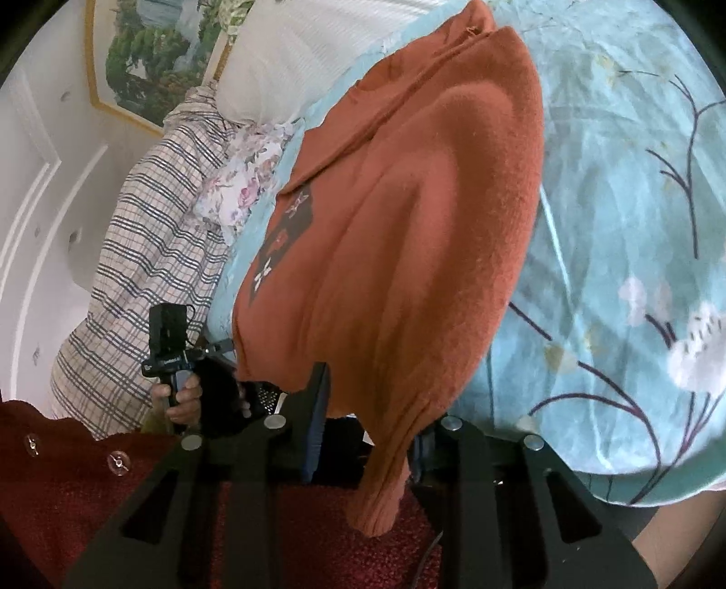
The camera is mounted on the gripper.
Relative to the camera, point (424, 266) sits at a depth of 10.4cm.
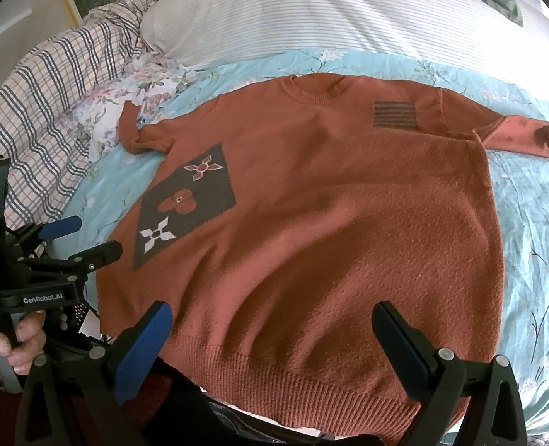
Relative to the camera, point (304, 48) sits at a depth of 51.4cm.
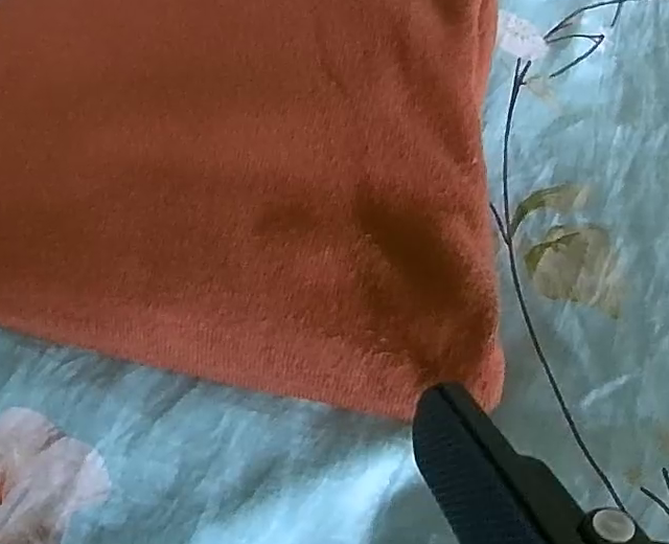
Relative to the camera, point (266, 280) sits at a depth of 18.6cm.
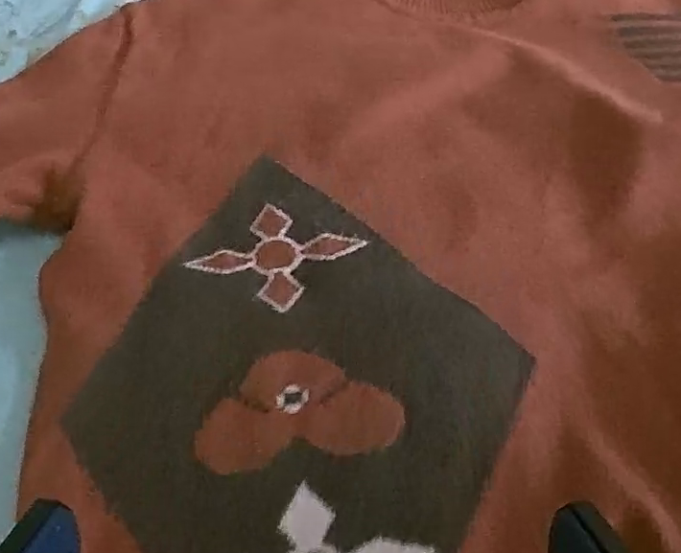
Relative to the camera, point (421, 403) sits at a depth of 21.0cm.
